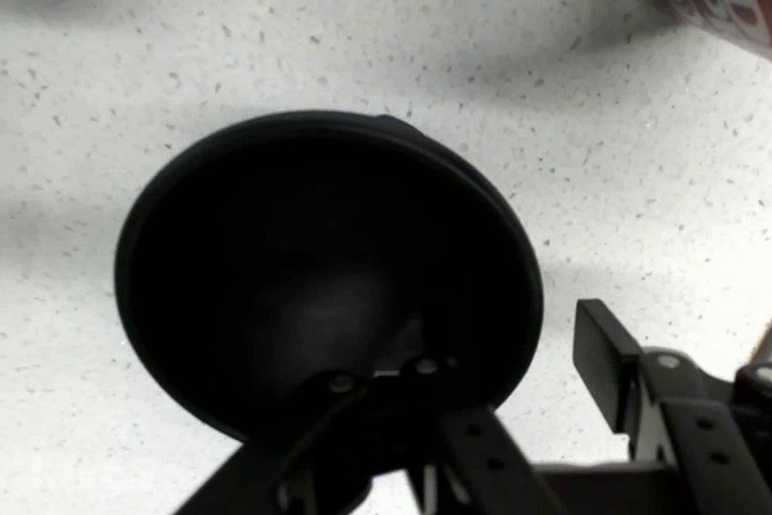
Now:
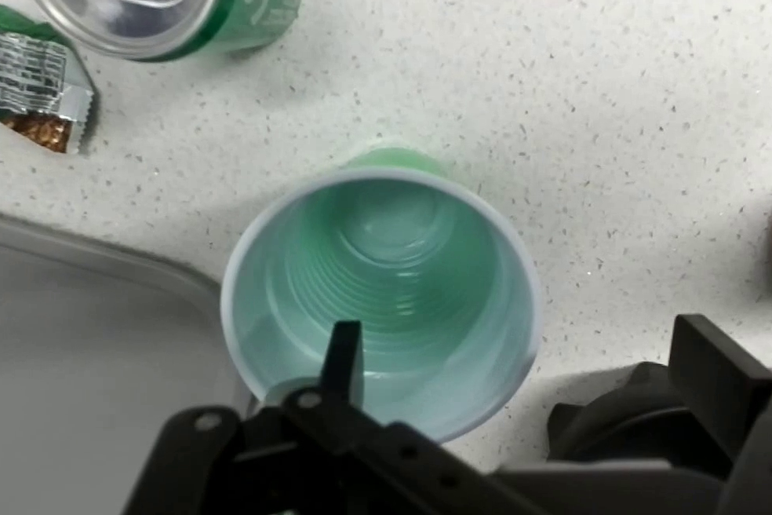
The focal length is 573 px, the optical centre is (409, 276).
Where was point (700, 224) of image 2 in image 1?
out of view
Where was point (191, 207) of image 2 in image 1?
out of view
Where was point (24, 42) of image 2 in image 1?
out of view
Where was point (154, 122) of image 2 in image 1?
out of view
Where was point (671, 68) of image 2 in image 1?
out of view
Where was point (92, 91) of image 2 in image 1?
out of view
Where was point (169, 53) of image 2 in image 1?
out of view
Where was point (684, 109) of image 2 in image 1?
out of view
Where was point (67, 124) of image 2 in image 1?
out of view
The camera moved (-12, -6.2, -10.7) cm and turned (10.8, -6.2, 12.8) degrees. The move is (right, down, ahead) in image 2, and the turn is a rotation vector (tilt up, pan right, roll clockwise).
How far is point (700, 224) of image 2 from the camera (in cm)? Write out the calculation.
Same point in image 1: out of view, so can't triangulate
Estimated depth ≈ 27.8 cm
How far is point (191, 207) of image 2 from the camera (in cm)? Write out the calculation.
Same point in image 1: out of view, so can't triangulate
Estimated depth ≈ 27.5 cm
